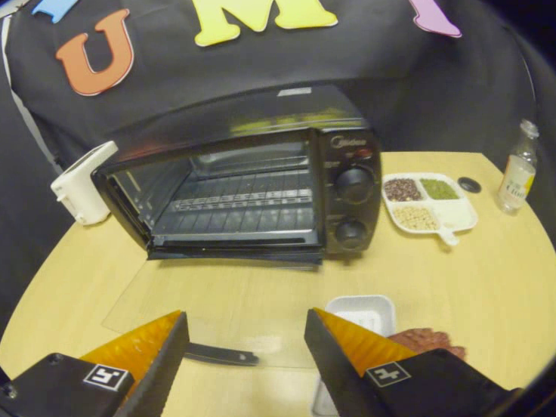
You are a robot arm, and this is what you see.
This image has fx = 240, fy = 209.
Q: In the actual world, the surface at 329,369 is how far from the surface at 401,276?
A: about 22.7 centimeters
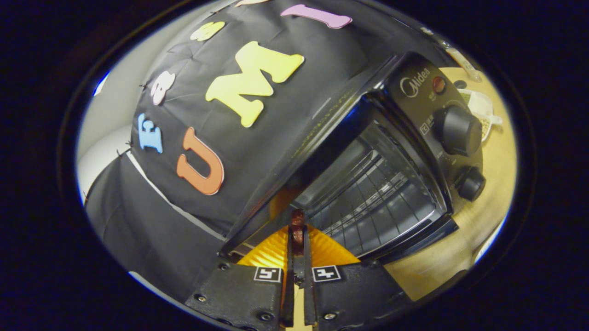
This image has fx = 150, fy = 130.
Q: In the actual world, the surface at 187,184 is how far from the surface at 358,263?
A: about 82.3 centimeters
